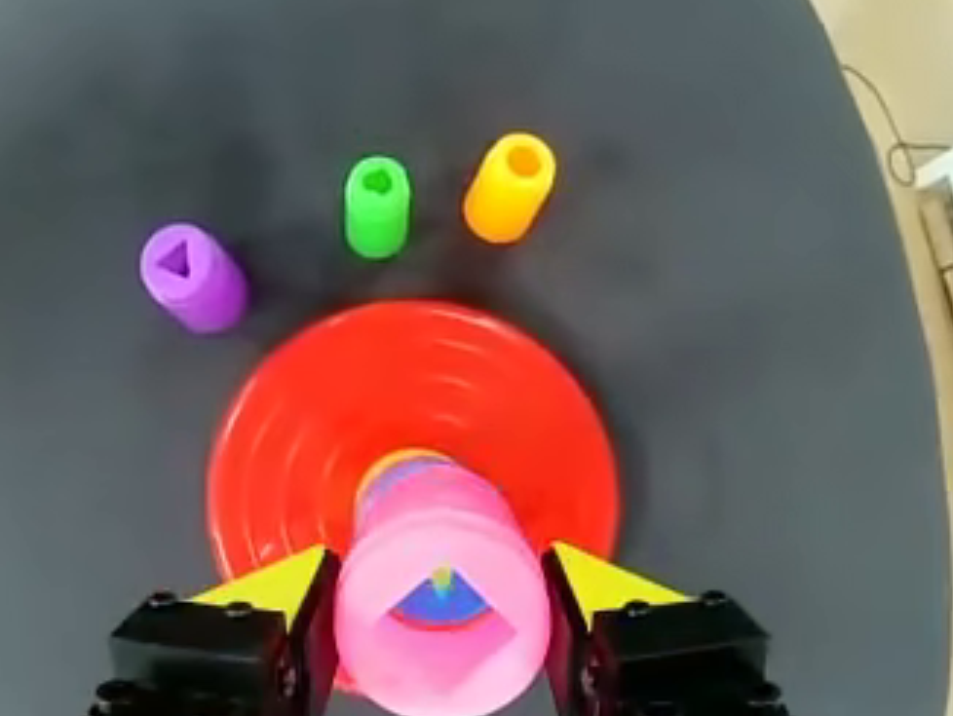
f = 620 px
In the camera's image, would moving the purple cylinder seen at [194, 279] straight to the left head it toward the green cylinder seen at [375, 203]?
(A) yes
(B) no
B
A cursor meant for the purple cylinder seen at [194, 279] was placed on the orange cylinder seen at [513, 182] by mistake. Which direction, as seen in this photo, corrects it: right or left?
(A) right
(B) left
B
